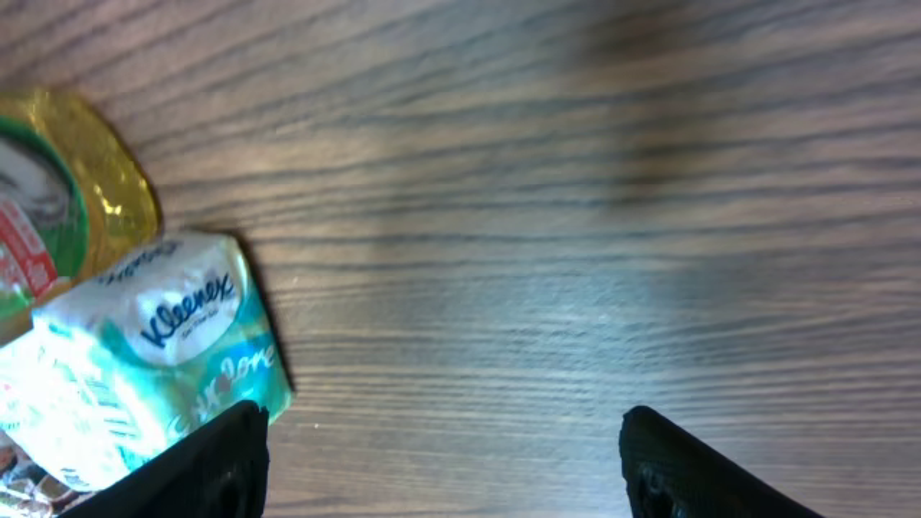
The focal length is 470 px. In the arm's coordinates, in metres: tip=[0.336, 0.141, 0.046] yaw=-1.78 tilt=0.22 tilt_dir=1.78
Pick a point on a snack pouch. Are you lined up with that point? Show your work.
Snack pouch: pixel (154, 337)
Going straight down, the gripper lands at: (492, 286)
Offset right in the picture ≈ -0.085 m
Offset up in the picture ≈ -0.002 m
Picture right, in the arm's axes = (cos(yaw), sin(yaw)) = (cos(-1.78), sin(-1.78)) = (-0.208, -0.978)
Picture up, in the arm's axes = (-sin(yaw), cos(yaw)) = (0.978, -0.208)
Move = offset right · picture right + offset up · picture up = -0.085 · (-0.208, -0.978) + (-0.002) · (0.978, -0.208) = (0.016, 0.084) m
New position = tip + move = (0.336, 0.141) + (0.016, 0.084) = (0.352, 0.225) m
Length of the move = √(0.016² + 0.084²) = 0.086 m
Lined up (within 0.02 m)? 0.086 ≥ 0.02, so no
